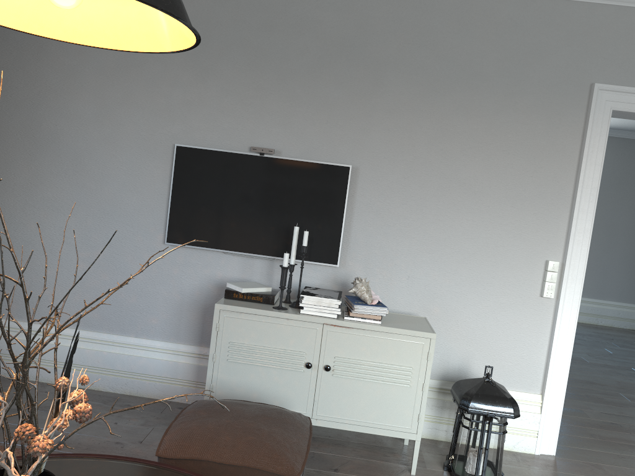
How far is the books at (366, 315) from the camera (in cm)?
299.7
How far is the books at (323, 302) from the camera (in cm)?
298.5
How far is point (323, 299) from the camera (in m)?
2.978
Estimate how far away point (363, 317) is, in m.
2.976
